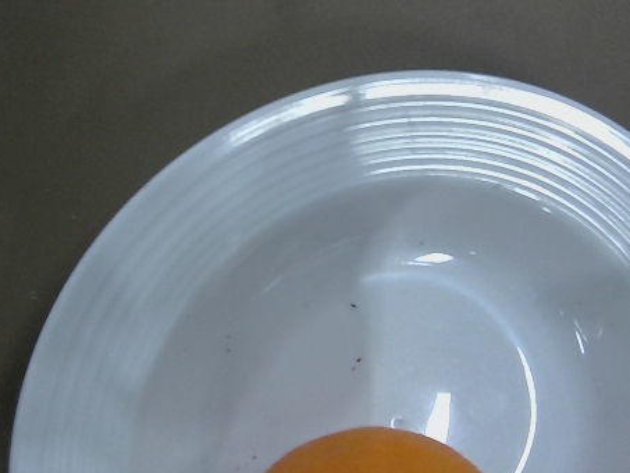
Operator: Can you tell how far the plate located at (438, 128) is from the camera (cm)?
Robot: 17.2
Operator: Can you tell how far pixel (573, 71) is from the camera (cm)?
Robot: 21.0
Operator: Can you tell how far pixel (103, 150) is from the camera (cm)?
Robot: 19.2
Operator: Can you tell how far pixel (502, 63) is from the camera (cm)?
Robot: 20.7
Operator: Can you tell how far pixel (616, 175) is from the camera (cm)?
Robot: 18.0
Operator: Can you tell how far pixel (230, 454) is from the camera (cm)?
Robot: 19.7
